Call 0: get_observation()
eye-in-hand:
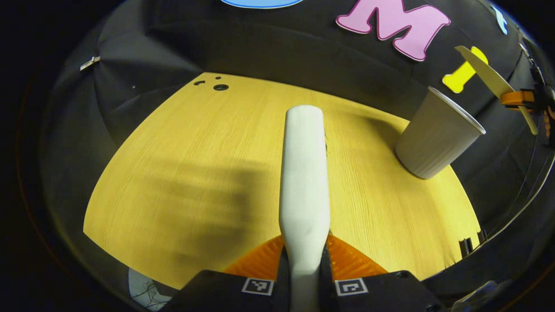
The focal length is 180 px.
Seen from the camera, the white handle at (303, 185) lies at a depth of 5 inches.
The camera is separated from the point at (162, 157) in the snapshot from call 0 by 12 inches.
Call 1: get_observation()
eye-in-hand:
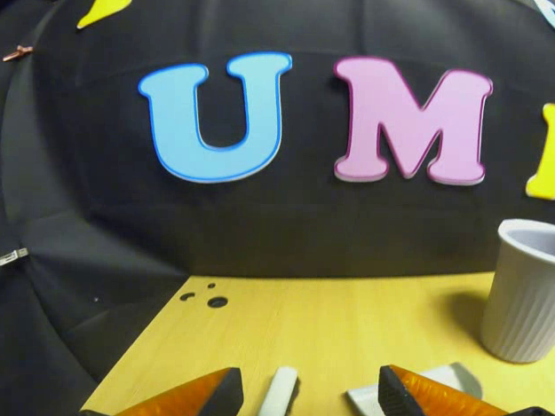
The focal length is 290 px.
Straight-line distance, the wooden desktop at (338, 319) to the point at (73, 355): 24 inches.
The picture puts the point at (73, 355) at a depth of 17 inches.
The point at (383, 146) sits 17 inches from the camera.
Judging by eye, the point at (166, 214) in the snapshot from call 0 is 9 inches from the camera.
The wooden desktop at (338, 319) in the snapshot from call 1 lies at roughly 18 inches from the camera.
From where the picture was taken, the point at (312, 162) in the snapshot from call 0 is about 5 inches away.
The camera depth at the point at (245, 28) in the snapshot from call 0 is 17 inches.
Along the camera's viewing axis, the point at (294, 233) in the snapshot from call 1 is 21 inches out.
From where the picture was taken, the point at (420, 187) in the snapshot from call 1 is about 18 inches away.
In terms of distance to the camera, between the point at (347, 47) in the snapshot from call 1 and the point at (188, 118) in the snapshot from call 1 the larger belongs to the point at (188, 118) in the snapshot from call 1.
